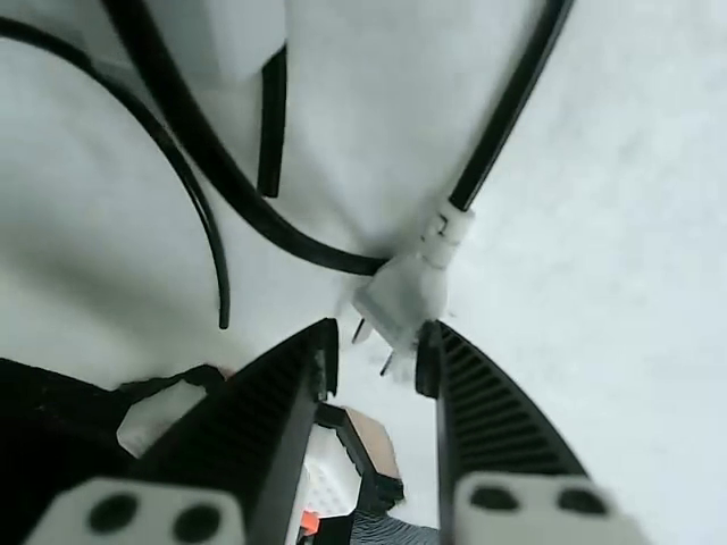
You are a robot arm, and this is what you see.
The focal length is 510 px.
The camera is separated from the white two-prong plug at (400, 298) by 12.8 centimetres.
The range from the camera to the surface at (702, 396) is 14.5 centimetres.
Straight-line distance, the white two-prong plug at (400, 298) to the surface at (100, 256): 9.4 centimetres.
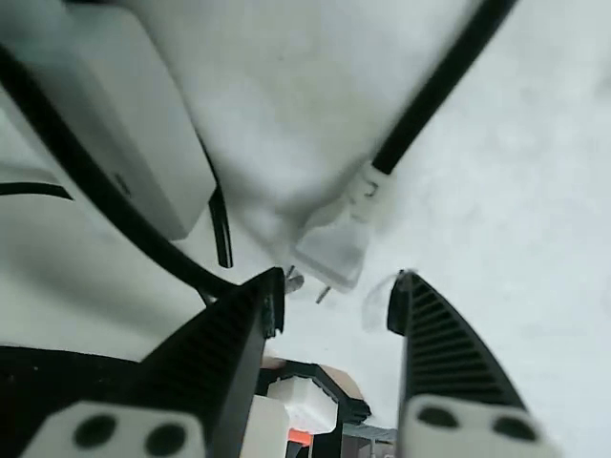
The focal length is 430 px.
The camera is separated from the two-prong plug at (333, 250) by 12.1 centimetres.
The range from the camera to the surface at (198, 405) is 8.3 centimetres.
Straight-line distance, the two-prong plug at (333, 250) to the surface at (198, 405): 5.4 centimetres.
